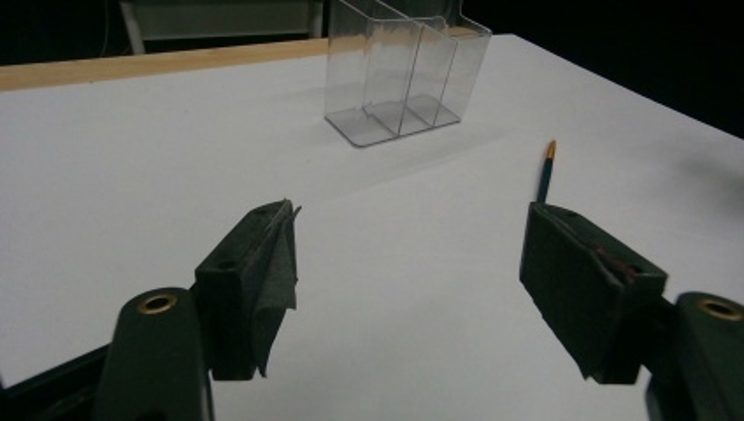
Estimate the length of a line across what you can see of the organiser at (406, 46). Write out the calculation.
True span ≈ 13.3 cm
Edge pixels: (327, 72), (478, 72)
Span in pixels = 478 - 327 = 151 px
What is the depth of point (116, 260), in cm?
20.3
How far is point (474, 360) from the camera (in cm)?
19.3
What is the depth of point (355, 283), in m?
0.216
